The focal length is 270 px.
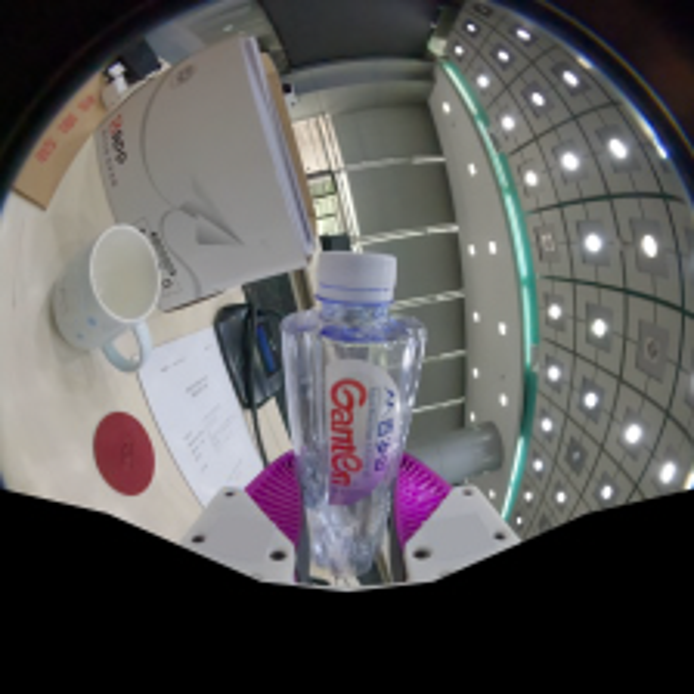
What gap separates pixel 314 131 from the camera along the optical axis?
3.642 m

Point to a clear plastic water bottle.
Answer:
(351,404)

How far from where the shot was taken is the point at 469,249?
4262 mm

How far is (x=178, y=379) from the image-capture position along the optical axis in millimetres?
315

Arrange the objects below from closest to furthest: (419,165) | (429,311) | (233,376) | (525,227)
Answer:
(233,376) < (525,227) < (419,165) < (429,311)

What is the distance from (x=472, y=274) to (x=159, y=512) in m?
5.142

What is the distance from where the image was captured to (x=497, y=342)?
13.066ft

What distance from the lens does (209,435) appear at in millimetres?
356

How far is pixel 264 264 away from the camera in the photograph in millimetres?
267

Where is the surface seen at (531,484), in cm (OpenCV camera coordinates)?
(282.2, 215.3, 301.0)

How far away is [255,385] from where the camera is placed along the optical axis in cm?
51.1

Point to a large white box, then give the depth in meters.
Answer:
[193,156], 0.177 meters

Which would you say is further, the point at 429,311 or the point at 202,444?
the point at 429,311

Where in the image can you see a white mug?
(116, 283)

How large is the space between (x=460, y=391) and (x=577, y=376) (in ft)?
14.209

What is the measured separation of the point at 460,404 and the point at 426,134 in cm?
617.5

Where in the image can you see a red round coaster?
(125, 453)

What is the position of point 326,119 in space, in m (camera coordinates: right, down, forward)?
(-0.390, -4.047, 3.524)

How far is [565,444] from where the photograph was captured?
219.7 cm

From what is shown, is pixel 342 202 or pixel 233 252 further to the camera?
pixel 342 202

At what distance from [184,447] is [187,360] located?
126mm
